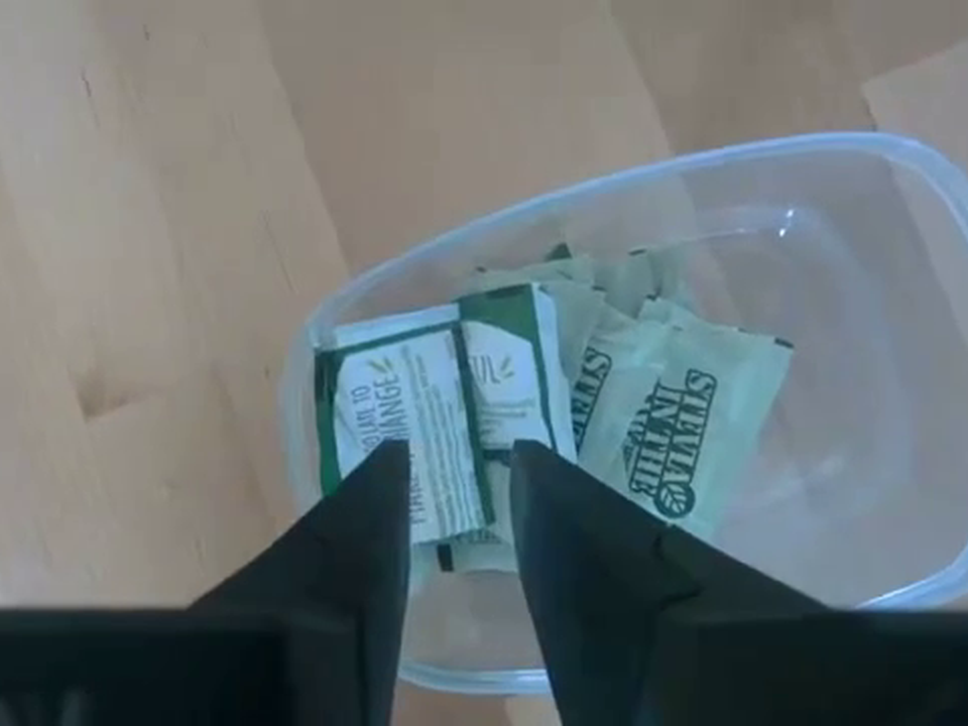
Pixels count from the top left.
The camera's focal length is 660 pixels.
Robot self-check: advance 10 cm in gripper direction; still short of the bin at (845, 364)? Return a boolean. False
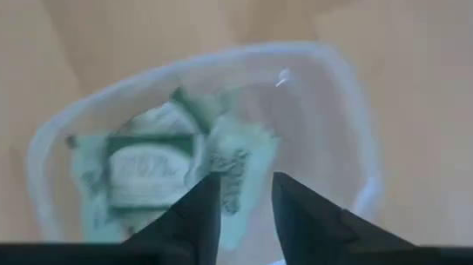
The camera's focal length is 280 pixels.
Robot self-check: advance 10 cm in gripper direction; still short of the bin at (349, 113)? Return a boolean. False
